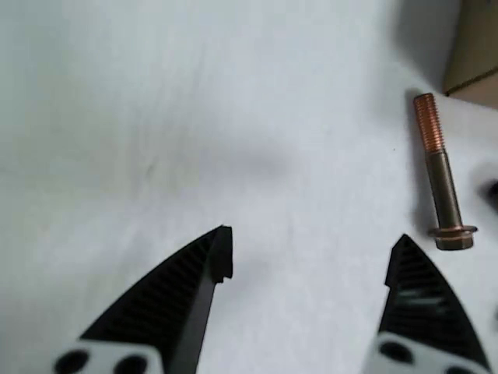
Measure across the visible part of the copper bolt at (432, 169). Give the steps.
Real size ≈ 6.7 cm
Opposite edges: (414, 112), (459, 249)
Apparent size = √((459 - 414)² + (249 - 112)²) = 144 px
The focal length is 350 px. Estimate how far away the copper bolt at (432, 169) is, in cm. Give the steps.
Depth = focal length × real size / apparent size = 350 × 6.7 / 144 = 16.3 cm
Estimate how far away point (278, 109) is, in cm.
17.1
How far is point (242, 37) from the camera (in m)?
0.172
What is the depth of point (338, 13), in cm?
17.3
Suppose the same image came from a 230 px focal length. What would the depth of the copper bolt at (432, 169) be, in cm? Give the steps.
Depth = focal length × real size / apparent size = 230 × 6.7 / 144 = 10.7 cm
